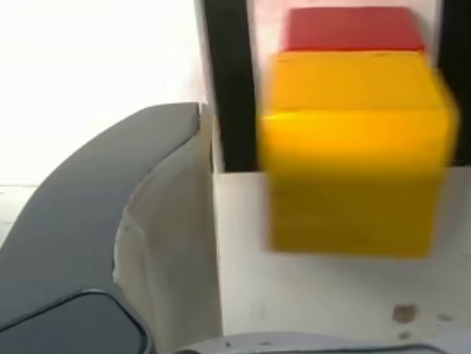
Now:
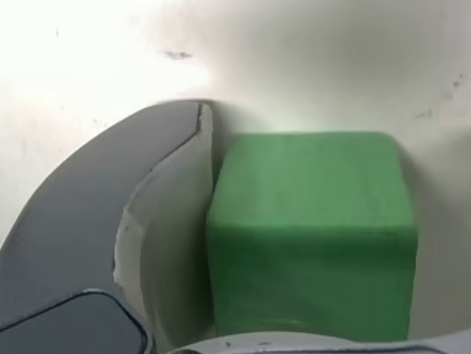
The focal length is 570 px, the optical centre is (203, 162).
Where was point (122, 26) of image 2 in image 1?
out of view
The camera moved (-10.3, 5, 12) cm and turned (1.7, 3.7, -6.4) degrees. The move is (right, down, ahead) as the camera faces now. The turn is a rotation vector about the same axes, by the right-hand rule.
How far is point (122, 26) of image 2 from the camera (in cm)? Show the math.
Match in image 1: out of view, so can't triangulate
Estimated depth ≈ 13.4 cm
